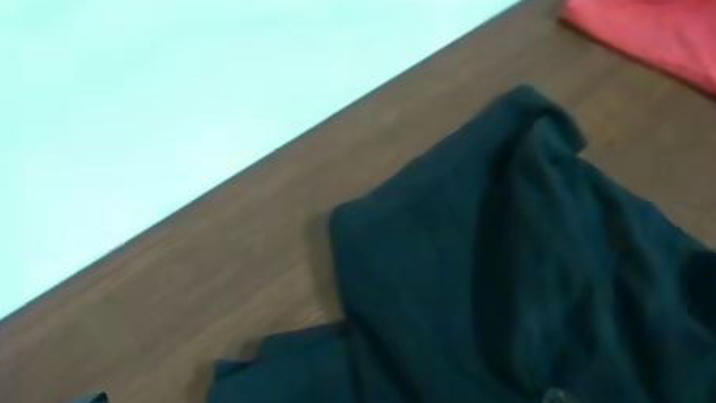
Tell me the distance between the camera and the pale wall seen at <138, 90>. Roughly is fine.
approx. 280 millimeters
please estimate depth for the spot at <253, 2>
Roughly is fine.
approx. 297 millimeters
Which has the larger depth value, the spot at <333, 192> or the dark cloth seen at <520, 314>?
the spot at <333, 192>
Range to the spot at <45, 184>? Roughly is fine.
approx. 276 millimeters
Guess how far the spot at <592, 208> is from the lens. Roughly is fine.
approx. 328 millimeters
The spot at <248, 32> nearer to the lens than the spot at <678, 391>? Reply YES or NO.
NO
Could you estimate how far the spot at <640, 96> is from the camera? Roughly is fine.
approx. 405 millimeters
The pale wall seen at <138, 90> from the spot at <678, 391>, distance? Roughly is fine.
approx. 323 millimeters
